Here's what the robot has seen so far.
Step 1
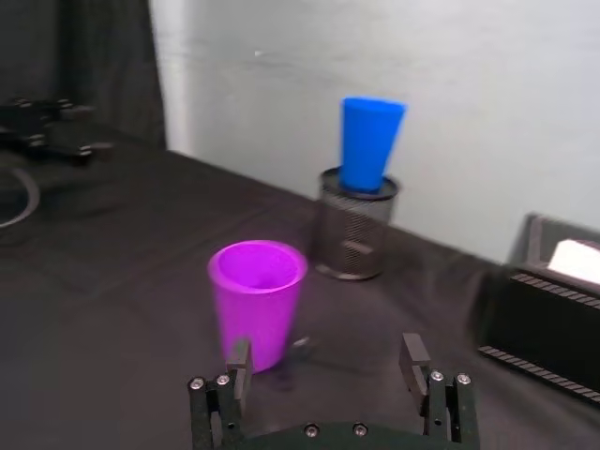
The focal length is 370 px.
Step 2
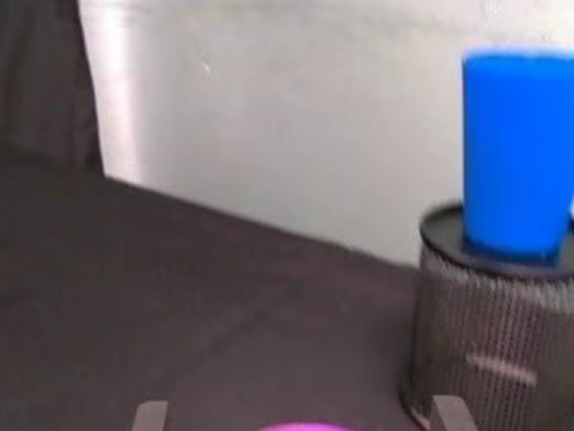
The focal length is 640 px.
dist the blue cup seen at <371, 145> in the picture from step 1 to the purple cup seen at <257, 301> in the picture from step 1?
19.4 cm.

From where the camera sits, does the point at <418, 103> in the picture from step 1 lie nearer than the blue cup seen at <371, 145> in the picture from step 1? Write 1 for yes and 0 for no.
0

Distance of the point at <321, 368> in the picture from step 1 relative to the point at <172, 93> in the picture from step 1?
100.4 cm.

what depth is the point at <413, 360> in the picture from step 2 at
32.7 cm.

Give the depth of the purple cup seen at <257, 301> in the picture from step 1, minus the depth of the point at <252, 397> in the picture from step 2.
-11.0 cm.

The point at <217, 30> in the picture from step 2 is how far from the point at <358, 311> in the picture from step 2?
59.3 cm.

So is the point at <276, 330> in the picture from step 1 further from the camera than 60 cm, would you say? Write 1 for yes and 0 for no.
0

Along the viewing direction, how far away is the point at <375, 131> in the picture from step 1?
33.9 cm.

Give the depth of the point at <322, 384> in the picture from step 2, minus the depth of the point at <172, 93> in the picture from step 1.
-71.6 cm.

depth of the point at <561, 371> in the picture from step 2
28.9 cm.

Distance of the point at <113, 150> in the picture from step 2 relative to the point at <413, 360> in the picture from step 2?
85.4 cm.

